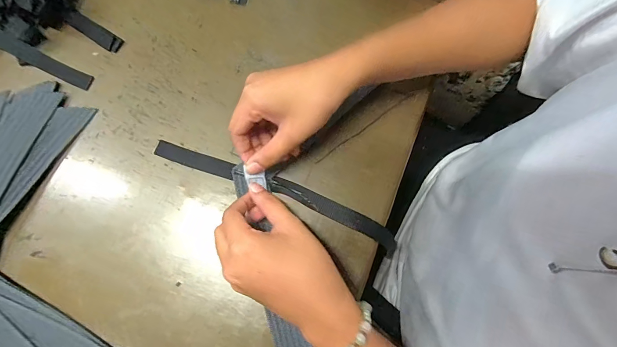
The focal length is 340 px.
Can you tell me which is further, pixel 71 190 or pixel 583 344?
pixel 71 190

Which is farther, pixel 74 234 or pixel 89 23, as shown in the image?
pixel 89 23

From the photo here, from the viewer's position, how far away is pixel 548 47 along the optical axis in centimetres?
27.7

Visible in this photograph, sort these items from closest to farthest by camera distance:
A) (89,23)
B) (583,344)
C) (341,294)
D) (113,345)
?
(583,344)
(341,294)
(113,345)
(89,23)

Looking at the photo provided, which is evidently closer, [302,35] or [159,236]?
[159,236]

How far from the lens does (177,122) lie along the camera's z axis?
34.9 centimetres

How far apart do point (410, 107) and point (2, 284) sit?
1.340 feet

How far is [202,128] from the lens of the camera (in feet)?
1.140

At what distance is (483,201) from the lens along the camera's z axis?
28.2 centimetres

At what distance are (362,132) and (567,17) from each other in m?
0.190

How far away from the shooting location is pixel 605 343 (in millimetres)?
163

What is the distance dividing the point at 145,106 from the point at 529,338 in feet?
1.230

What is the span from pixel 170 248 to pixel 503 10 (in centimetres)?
36.1

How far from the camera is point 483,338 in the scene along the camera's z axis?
22.4 cm

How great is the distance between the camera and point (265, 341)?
300 mm

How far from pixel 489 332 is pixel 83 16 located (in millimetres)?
478

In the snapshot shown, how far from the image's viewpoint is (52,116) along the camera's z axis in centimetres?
34.0

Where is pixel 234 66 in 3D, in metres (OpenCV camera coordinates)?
(-0.079, -0.116, 0.368)

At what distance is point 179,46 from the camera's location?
1.216ft

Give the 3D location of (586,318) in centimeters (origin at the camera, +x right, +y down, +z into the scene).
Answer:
(15.0, 7.8, 17.6)

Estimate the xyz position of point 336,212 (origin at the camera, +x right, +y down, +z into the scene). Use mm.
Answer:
(27, 38, 325)

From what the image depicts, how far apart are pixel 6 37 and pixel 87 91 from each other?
8.7 cm

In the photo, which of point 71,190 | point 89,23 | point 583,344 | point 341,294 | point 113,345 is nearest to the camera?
point 583,344
